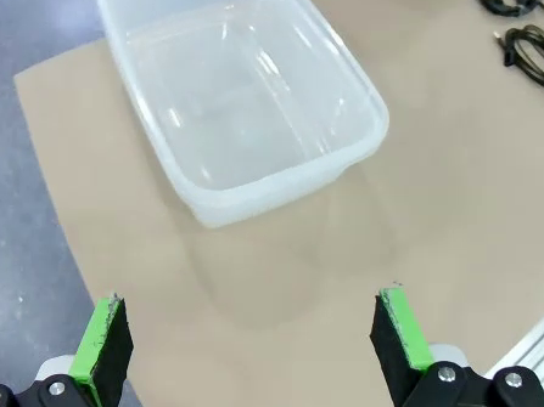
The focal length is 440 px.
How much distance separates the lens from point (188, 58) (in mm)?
525

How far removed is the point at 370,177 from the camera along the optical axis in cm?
50.4

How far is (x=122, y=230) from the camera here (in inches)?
17.12

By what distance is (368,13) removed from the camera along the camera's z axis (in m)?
0.625

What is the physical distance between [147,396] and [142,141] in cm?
27.5

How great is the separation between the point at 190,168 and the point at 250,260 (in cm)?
11.9

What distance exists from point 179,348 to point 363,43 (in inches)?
18.56

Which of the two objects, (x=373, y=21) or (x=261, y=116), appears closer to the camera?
(x=261, y=116)

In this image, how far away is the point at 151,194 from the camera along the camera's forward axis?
456mm

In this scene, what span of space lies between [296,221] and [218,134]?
0.132 meters

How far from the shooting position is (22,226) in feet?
4.278

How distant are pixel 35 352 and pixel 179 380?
103.4cm

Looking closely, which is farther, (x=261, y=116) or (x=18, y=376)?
(x=18, y=376)

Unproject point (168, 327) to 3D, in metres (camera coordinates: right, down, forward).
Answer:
(-0.098, 0.119, 0.403)

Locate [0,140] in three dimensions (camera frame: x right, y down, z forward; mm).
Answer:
(-1005, -232, 1414)

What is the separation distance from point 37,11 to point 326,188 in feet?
6.115

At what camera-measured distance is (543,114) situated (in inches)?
23.92

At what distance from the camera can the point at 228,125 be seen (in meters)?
0.497

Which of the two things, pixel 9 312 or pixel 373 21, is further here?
pixel 9 312

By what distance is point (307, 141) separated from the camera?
0.502 metres

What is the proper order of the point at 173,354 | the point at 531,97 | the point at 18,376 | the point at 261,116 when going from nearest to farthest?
the point at 173,354 < the point at 261,116 < the point at 531,97 < the point at 18,376

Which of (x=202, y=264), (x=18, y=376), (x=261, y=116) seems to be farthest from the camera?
(x=18, y=376)

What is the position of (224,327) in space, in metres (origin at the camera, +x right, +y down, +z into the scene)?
(-0.045, 0.119, 0.412)
